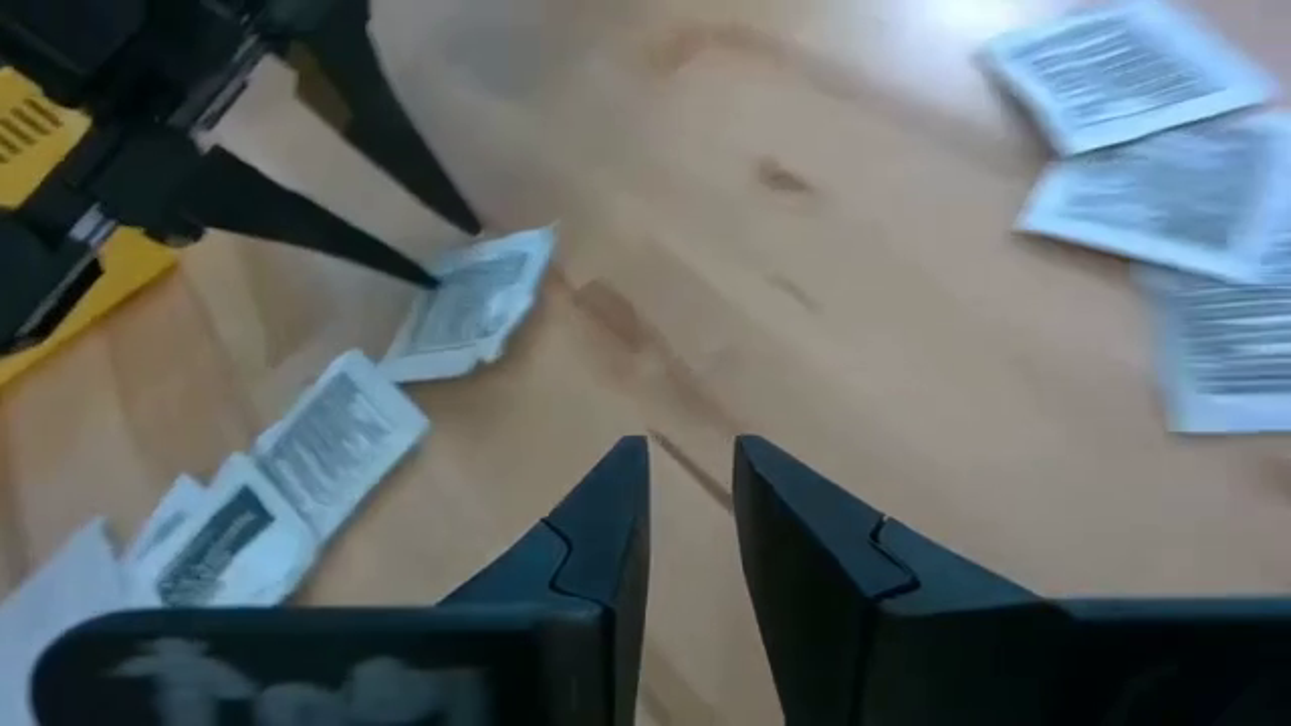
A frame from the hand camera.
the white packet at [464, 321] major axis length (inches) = 2.2
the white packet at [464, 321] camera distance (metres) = 0.205
